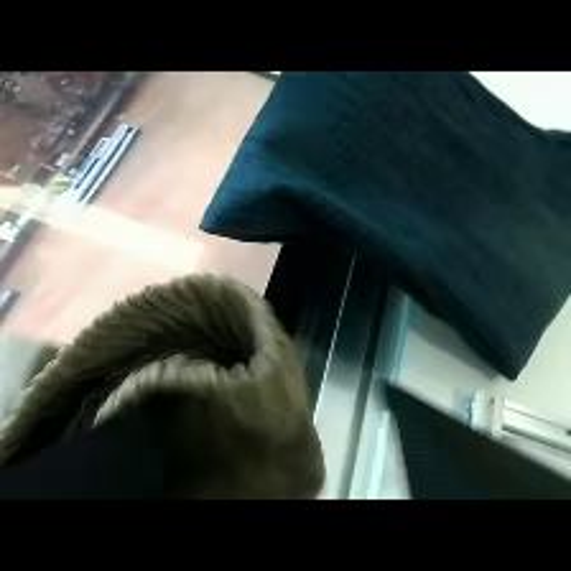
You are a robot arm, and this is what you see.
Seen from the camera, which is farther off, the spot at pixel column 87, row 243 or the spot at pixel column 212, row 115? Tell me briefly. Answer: the spot at pixel column 212, row 115
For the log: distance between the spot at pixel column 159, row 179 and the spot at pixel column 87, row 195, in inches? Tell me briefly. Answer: Approximately 2.6 inches.
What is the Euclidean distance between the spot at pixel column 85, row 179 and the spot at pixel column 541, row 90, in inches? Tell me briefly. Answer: Approximately 18.5 inches.
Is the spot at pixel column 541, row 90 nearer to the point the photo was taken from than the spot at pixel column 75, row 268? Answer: No
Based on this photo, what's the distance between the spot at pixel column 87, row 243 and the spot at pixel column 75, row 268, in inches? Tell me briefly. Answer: Around 1.1 inches, point to point.
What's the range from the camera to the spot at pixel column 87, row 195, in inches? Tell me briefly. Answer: The spot at pixel column 87, row 195 sits about 22.3 inches away.
